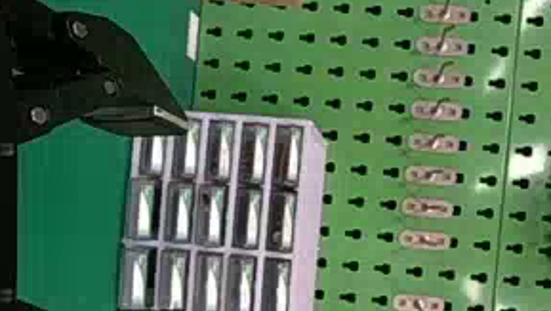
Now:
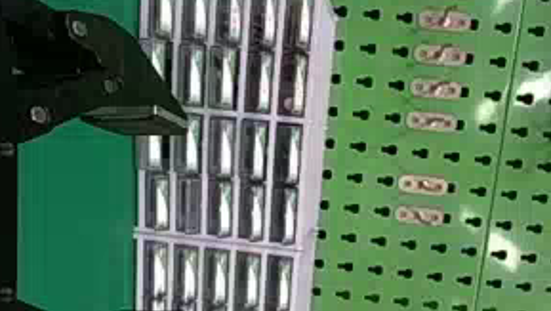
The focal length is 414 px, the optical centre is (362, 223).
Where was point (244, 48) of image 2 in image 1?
[233, 185]
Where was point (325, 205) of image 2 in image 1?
out of view
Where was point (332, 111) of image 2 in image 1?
[324, 231]
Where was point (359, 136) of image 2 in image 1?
[351, 255]
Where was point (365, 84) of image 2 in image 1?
[356, 204]
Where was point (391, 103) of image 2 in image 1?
[384, 222]
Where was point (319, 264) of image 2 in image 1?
out of view
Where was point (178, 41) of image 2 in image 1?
[167, 180]
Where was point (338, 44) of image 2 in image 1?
[329, 167]
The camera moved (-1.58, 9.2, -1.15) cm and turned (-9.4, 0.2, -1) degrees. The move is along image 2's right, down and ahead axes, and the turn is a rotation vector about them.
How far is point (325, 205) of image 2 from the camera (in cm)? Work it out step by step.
Match in image 1: out of view, so can't triangulate
Depth by eye ≈ 78.7 cm
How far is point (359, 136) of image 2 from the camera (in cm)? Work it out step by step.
Match in image 1: (351, 255)
Lens distortion: small
Corrected for the turn = (351, 255) rotated by (9.4, -0.2, 1) degrees = (350, 187)
Shift in y = 187 − 136 = 51 px
Pixels from centre = 187 − 223 = -36 px
Depth = (focal length × move down − pixels from centre × move ahead) ÷ shift = (414 × 9.2 − (-36) × (-1.15)) ÷ 51 = (3808.8 − 41.4) ÷ 51 = 3767.4 ÷ 51 = 73.9 cm
